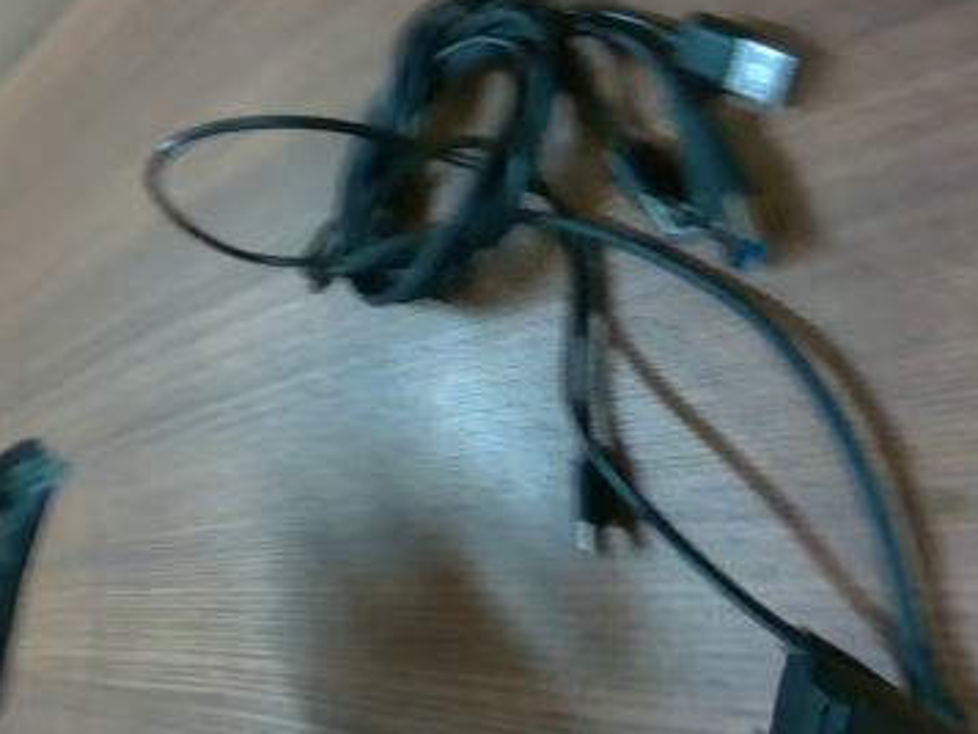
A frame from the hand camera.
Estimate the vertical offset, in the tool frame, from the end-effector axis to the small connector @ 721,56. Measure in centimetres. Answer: Move 5.2 cm up.
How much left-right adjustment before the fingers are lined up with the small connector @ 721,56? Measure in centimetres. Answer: Estimate: 8.2 cm to the right.
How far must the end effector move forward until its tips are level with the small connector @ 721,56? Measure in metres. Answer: 0.144 m along the approach axis.
